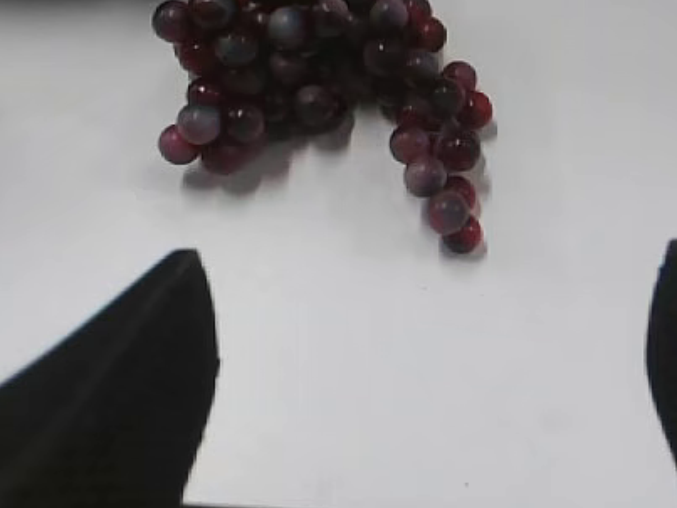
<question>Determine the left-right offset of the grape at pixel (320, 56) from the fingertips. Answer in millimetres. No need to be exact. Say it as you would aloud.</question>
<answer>Left by fifty-four millimetres.</answer>
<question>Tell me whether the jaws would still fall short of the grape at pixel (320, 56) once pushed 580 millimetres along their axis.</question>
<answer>No.</answer>
